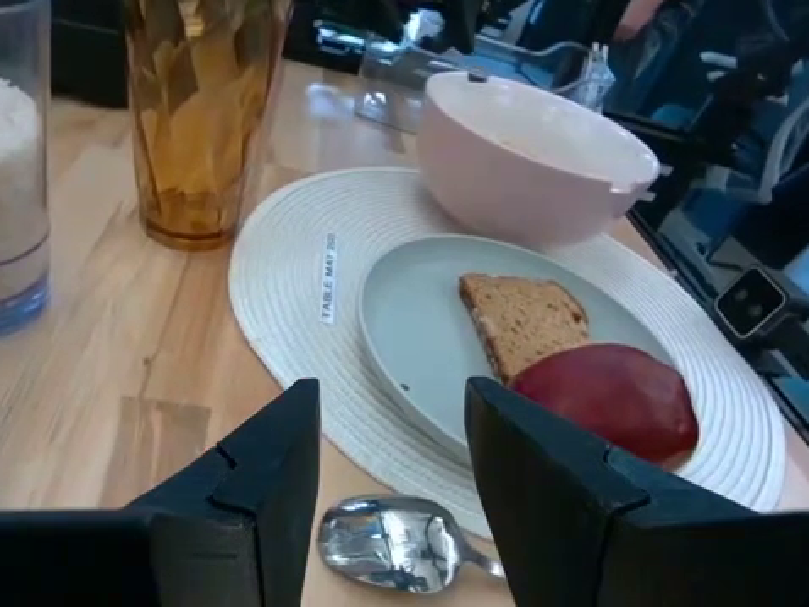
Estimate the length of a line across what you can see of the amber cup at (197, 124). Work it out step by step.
True size ≈ 6.7 cm
Edges: (134, 124), (259, 124)
Apparent size = 259 - 134 = 125 px
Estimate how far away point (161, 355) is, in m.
0.276
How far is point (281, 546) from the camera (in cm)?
7.0
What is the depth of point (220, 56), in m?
0.266
